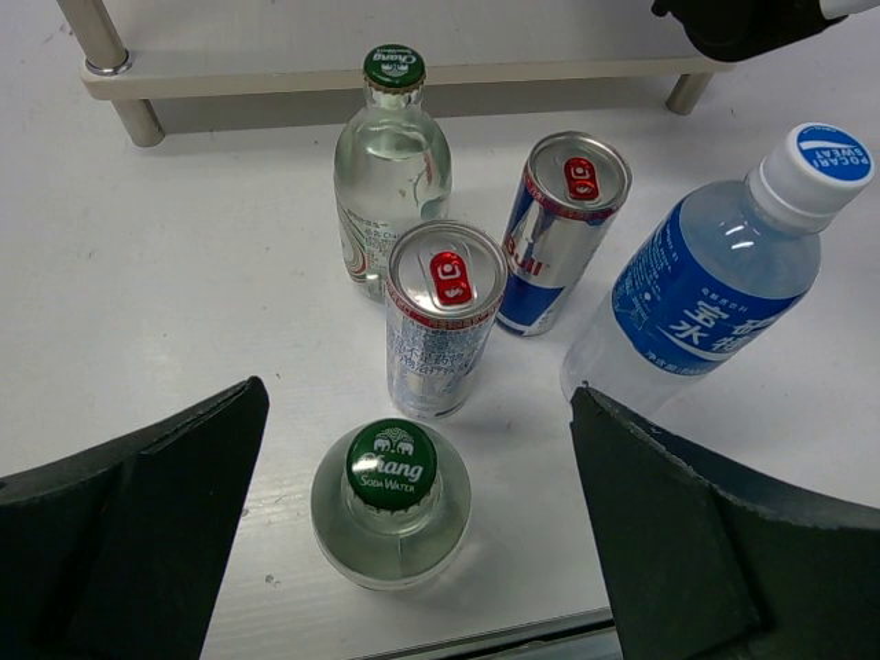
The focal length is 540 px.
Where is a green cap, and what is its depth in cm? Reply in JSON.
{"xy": [392, 457], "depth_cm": 15.5}
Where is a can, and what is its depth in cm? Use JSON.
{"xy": [575, 182], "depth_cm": 25.8}
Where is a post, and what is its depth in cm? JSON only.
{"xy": [107, 58], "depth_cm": 35.5}
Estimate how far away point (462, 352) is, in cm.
25.0
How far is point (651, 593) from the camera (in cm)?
9.4
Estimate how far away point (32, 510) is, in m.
0.066
